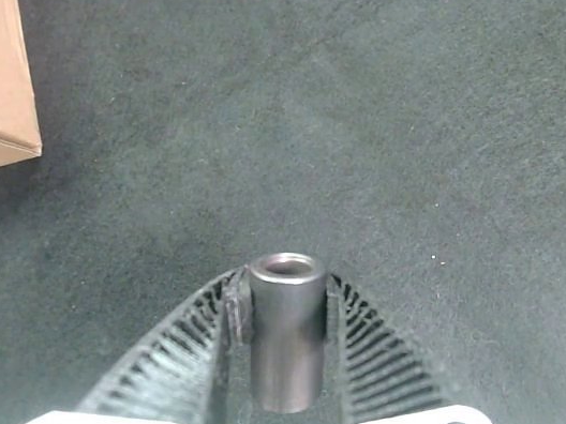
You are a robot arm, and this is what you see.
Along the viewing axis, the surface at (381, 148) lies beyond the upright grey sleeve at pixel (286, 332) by 7.8 centimeters.
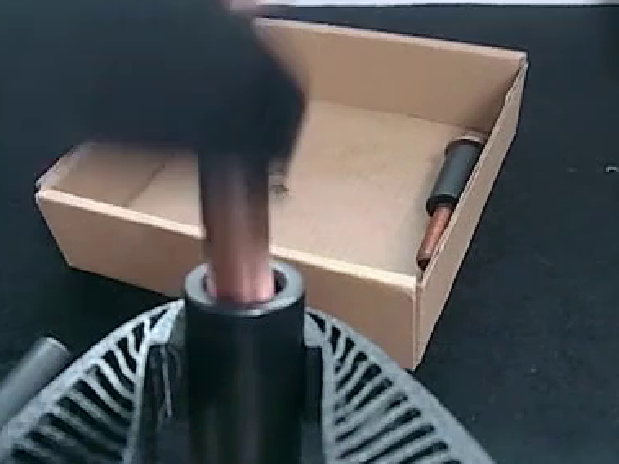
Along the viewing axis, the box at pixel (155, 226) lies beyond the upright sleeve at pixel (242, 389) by 15.4 centimeters.
